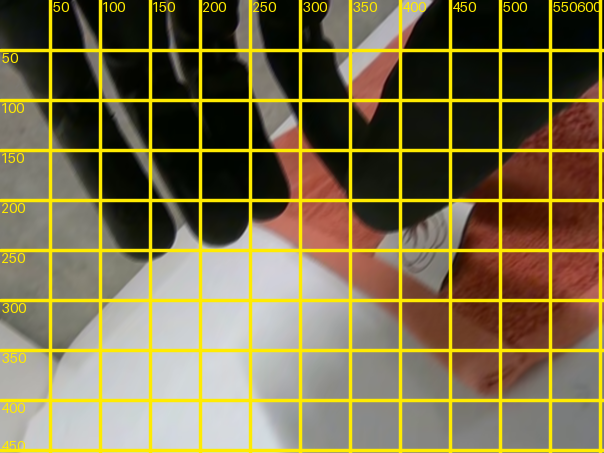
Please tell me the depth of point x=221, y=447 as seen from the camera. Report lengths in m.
0.207 m.
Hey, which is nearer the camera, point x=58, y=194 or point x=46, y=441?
Point x=46, y=441.
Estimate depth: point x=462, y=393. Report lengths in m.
0.146 m.
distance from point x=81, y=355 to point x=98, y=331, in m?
0.039 m.
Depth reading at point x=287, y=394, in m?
0.203 m.
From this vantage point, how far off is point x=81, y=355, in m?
0.513 m.
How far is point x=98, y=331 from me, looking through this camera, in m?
0.546 m.
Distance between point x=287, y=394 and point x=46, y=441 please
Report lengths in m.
0.281 m.
